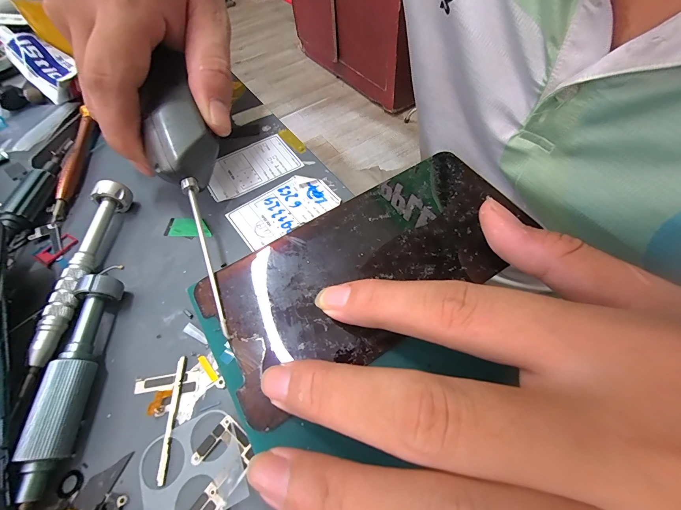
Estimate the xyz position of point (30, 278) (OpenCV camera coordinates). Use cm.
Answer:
(-16.3, 1.3, 16.5)

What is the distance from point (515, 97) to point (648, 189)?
0.104 meters

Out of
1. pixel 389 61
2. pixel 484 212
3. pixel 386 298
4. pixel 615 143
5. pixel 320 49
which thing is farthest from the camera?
pixel 320 49

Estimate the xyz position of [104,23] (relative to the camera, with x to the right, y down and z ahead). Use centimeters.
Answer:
(-10.9, -10.7, 14.5)

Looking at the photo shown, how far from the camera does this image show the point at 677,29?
138mm

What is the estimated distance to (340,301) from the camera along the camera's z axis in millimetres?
123

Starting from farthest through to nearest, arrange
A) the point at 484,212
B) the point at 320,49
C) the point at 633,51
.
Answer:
the point at 320,49, the point at 633,51, the point at 484,212

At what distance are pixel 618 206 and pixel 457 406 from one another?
8.50 inches

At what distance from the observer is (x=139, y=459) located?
120mm

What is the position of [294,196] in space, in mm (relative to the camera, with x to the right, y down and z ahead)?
(-28, -36, 191)

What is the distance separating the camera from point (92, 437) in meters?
0.125

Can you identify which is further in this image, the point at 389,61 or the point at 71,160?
the point at 389,61

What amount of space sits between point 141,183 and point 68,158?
5.4 centimetres

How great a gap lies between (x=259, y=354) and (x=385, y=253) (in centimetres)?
6.9

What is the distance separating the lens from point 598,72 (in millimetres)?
167

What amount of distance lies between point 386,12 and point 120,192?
1.208m

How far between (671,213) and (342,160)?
1.136 meters

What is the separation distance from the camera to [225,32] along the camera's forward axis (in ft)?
0.592

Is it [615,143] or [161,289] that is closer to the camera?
[161,289]

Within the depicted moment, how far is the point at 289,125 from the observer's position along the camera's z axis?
54.09 inches

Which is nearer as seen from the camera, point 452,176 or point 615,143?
point 452,176

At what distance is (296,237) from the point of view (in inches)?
5.91

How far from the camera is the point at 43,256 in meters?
0.173
